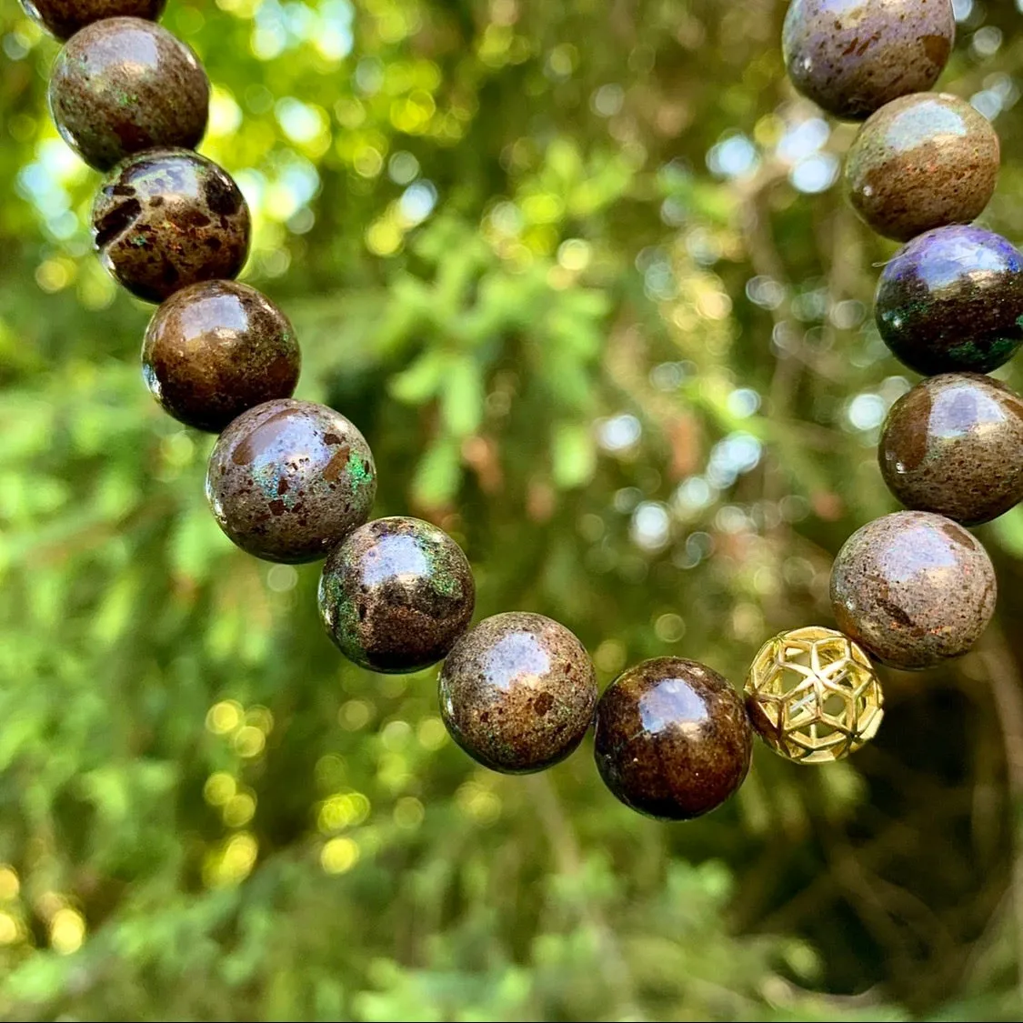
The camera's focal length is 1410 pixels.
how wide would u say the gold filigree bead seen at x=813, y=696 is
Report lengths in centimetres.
about 1.0 centimeters
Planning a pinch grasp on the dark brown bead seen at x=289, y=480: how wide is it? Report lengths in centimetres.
about 1.3 centimeters
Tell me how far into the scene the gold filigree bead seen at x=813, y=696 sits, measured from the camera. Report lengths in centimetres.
about 10.3 centimeters
